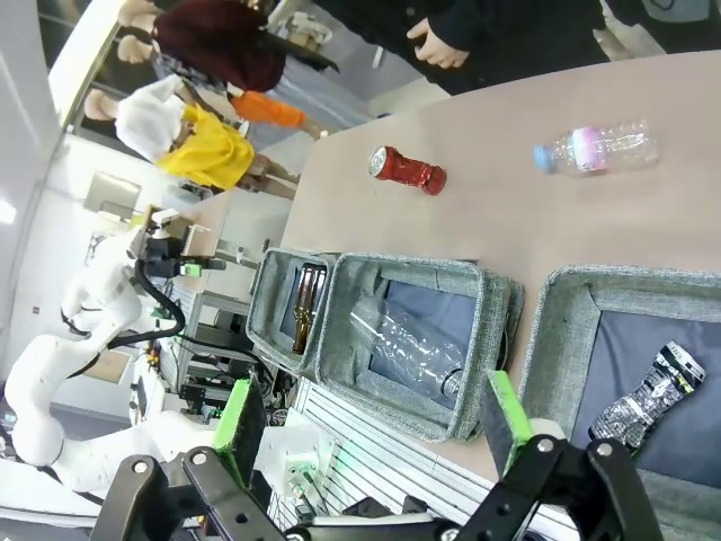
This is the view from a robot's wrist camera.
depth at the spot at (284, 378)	237.0 cm
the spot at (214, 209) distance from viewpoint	223.4 cm
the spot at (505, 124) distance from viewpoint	59.3 cm
